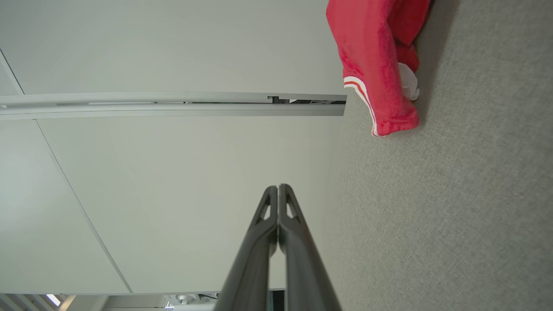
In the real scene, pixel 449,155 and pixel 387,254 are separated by 142 millimetres, point to point.
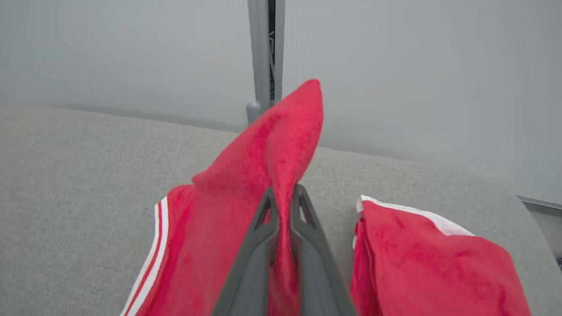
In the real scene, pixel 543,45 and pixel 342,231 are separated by 493 millimetres, point to point.
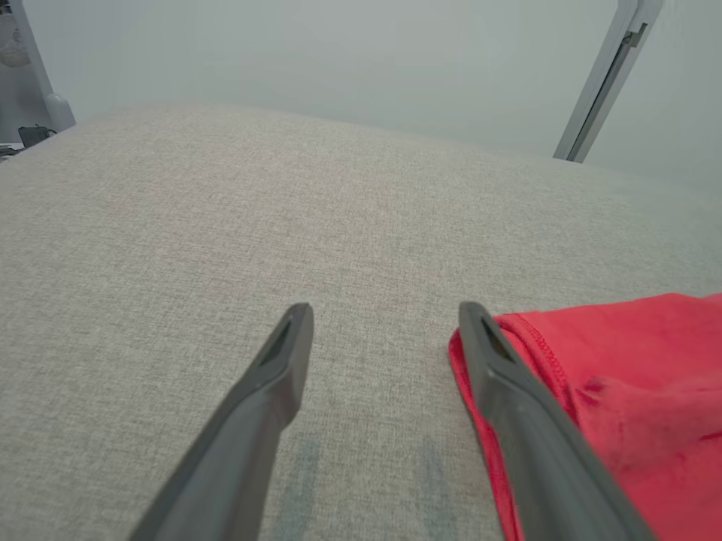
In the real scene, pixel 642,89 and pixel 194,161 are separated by 737 millimetres, point to point.
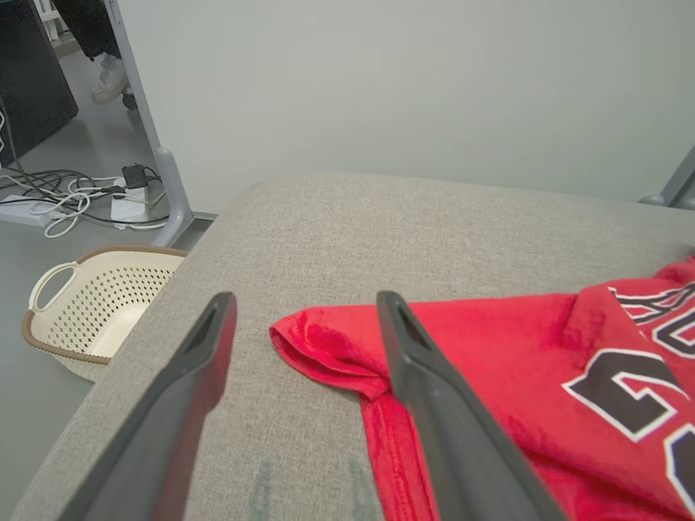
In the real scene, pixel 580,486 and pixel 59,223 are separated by 1162 millimetres, point to point.
